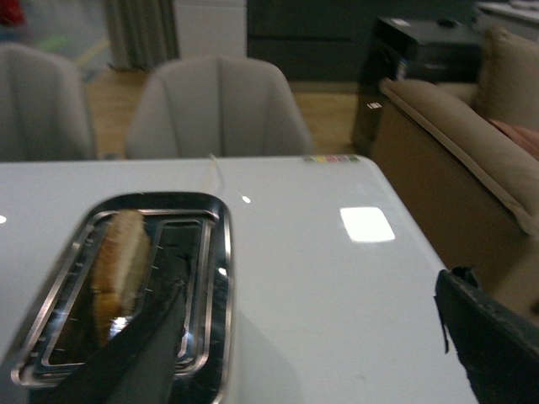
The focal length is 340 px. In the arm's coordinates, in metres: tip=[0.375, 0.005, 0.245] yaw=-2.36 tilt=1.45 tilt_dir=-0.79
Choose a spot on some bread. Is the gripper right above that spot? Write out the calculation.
Bread: pixel (119, 262)
Going straight down, the gripper lands: below the image
Error right in the image ≈ -0.118 m
Error up in the image ≈ 0.110 m
Image right, in the arm's axes = (cos(yaw), sin(yaw)) = (cos(-2.36), sin(-2.36)) = (-0.710, -0.704)
Image up, in the arm's axes = (-sin(yaw), cos(yaw)) = (0.704, -0.710)
Move = error right × image right + error up × image up = -0.118 × (-0.710, -0.704) + 0.110 × (0.704, -0.710) = (0.161, 0.005) m
New position = tip + move = (0.375, 0.005) + (0.161, 0.005) = (0.536, 0.010) m
Distance to move = √(0.161² + 0.005²) = 0.161 m
Lined up (within 0.02 m)? 0.161 ≥ 0.02, so no
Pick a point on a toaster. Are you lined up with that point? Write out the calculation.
Toaster: pixel (215, 279)
Going straight down, the gripper lands: below the image
Error right in the image ≈ -0.048 m
Error up in the image ≈ 0.118 m
Image right, in the arm's axes = (cos(yaw), sin(yaw)) = (cos(-2.36), sin(-2.36)) = (-0.710, -0.704)
Image up, in the arm's axes = (-sin(yaw), cos(yaw)) = (0.704, -0.710)
Move = error right × image right + error up × image up = -0.048 × (-0.710, -0.704) + 0.118 × (0.704, -0.710) = (0.117, -0.050) m
New position = tip + move = (0.375, 0.005) + (0.117, -0.050) = (0.492, -0.045) m
Distance to move = √(0.117² + (-0.050)²) = 0.127 m
Lined up (within 0.02 m)? 0.127 ≥ 0.02, so no
